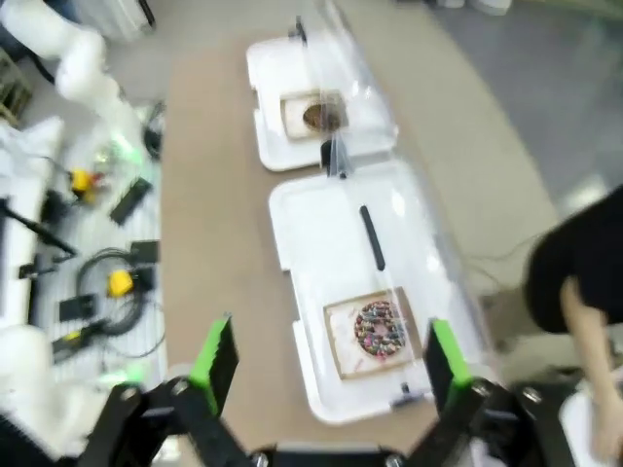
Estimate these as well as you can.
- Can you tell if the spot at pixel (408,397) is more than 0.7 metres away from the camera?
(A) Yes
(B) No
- B
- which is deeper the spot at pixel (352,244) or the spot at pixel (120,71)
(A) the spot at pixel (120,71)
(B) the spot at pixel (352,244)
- A
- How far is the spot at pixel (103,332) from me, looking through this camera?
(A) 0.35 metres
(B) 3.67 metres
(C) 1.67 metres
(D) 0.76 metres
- D
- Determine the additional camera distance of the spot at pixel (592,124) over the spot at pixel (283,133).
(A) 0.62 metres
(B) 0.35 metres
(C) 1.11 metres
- C
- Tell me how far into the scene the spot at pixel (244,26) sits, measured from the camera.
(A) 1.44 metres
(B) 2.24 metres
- B
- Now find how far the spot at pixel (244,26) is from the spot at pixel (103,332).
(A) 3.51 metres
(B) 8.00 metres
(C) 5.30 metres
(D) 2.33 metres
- D
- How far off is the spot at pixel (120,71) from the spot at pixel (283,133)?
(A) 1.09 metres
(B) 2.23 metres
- B
